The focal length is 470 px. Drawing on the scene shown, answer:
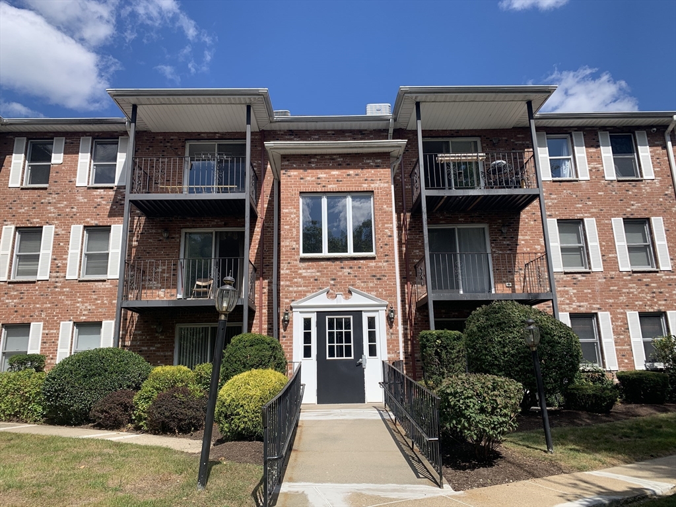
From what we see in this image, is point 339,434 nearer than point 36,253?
Yes

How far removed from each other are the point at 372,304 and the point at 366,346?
1079 mm

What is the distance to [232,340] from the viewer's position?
35.7 ft

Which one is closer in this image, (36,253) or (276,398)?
(276,398)

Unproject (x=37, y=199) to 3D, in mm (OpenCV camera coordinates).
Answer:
(-9383, -1683, 14672)

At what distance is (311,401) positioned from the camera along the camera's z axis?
11.6 metres

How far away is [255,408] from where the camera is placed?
26.0 feet

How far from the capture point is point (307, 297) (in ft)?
40.2

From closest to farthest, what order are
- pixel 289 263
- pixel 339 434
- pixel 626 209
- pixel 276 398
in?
pixel 276 398, pixel 339 434, pixel 289 263, pixel 626 209

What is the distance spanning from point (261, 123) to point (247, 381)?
29.0ft

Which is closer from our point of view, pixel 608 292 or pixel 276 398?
pixel 276 398

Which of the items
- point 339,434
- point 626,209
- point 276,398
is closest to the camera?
point 276,398

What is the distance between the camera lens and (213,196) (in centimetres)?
1280

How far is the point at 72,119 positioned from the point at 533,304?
15.1 metres

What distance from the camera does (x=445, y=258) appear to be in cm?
1423

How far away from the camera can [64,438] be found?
8.29 metres

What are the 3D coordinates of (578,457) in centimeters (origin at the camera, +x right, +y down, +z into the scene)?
(368, 313, 718)

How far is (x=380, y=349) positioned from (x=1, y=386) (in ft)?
29.5

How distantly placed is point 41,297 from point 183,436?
26.5 feet

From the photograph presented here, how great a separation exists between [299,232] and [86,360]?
19.4 ft

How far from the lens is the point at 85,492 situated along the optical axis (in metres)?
5.45

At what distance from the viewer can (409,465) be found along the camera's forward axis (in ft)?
21.6

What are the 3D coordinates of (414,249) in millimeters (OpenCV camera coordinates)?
(2310, -130, 14211)
